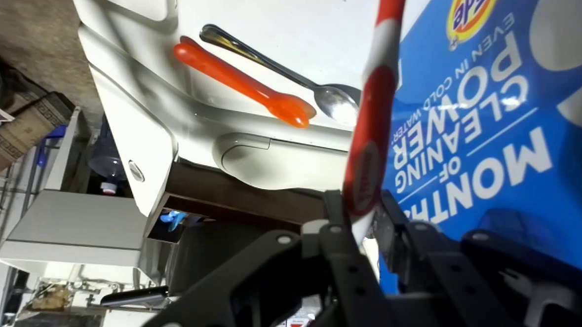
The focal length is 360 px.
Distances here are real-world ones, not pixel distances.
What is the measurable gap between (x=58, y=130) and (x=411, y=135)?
219.4 cm

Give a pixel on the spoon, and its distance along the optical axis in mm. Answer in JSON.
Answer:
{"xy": [371, 130], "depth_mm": 141}

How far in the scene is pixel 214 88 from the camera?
38.6cm

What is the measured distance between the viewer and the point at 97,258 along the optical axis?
156.1 cm

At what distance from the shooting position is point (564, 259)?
0.426 feet

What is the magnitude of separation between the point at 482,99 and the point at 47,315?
235.4 centimetres

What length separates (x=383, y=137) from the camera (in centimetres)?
14.2

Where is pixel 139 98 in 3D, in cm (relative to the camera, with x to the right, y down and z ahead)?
(-19.2, -8.2, 46.4)

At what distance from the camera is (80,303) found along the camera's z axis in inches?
77.05

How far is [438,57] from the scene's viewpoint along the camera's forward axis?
238 mm

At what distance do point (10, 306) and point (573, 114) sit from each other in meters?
2.47

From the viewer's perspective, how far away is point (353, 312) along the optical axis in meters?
0.08

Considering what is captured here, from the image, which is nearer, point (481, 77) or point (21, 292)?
point (481, 77)

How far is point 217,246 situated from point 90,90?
64.11 inches

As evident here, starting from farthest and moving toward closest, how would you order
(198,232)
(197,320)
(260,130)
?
(198,232), (260,130), (197,320)

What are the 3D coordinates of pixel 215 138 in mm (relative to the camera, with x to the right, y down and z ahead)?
(-97, -32, 468)

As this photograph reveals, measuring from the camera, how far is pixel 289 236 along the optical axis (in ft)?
0.40

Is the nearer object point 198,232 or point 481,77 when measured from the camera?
point 481,77
